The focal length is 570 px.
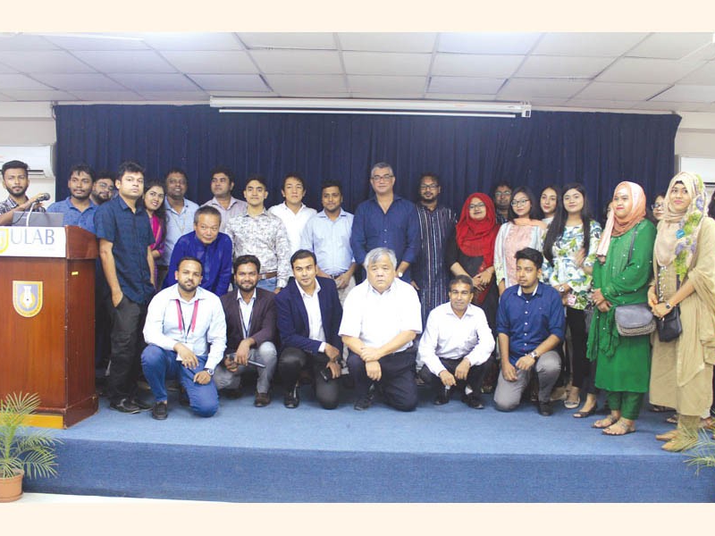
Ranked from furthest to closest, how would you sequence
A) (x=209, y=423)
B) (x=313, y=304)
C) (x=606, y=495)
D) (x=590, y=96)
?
(x=590, y=96)
(x=313, y=304)
(x=209, y=423)
(x=606, y=495)

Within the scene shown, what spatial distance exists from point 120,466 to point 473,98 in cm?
378

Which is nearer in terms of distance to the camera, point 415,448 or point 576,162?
point 415,448

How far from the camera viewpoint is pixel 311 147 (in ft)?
16.4

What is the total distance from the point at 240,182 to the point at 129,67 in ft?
4.25

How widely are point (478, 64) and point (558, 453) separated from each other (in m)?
2.63

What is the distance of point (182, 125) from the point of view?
5.04 m

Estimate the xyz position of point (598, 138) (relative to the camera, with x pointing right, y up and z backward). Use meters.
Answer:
(2.12, 1.14, -4.93)

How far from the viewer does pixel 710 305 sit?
269 cm

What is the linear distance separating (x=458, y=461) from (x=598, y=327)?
113 cm

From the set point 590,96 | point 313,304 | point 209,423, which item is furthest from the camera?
point 590,96

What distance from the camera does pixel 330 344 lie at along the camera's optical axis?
3.64 metres

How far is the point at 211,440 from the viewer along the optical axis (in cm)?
282

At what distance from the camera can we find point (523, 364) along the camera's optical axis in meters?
3.41

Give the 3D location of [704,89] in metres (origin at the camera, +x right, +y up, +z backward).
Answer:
(2.70, 1.38, -4.34)

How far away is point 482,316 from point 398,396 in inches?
29.6

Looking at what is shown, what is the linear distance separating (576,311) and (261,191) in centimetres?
232

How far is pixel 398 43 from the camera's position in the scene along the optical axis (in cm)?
356

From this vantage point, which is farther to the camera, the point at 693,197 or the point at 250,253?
the point at 250,253

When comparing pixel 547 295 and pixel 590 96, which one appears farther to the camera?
pixel 590 96

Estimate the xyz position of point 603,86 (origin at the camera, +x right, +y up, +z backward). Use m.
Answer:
(1.90, 1.40, -4.32)

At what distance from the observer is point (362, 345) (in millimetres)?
3459

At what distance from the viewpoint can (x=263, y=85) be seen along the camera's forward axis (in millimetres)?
4513
